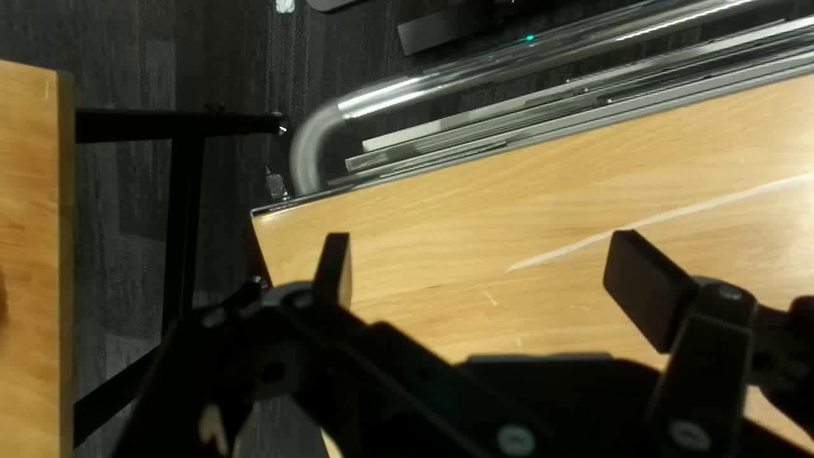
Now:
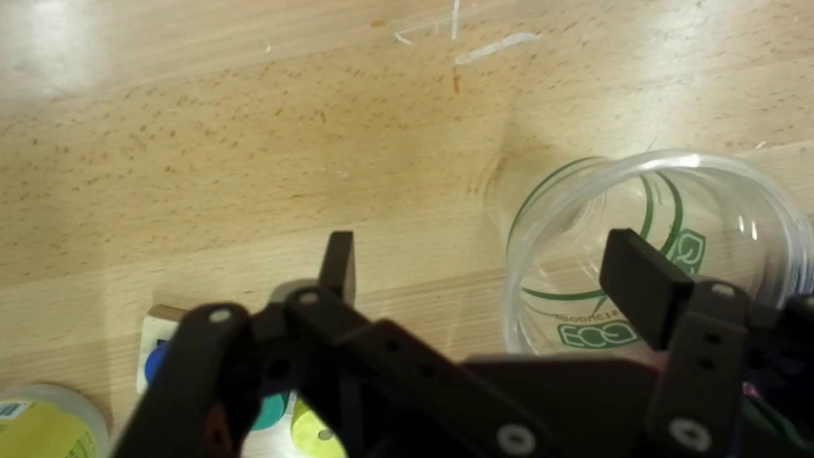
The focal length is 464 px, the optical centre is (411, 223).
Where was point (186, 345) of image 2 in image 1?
on the gripper
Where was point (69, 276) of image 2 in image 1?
out of view
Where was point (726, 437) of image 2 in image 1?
on the gripper
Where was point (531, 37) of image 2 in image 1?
out of view
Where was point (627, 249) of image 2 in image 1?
on the gripper
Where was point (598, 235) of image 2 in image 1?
out of view
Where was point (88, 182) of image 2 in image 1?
out of view
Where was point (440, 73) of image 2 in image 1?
out of view
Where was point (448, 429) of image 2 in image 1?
on the gripper
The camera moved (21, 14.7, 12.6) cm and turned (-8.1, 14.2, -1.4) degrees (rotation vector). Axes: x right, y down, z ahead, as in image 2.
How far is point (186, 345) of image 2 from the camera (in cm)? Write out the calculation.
Match in image 1: it moves with the camera, so can't triangulate
Estimated depth ≈ 9.7 cm
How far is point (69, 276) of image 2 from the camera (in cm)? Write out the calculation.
Match in image 1: out of view, so can't triangulate
Estimated depth ≈ 25.2 cm
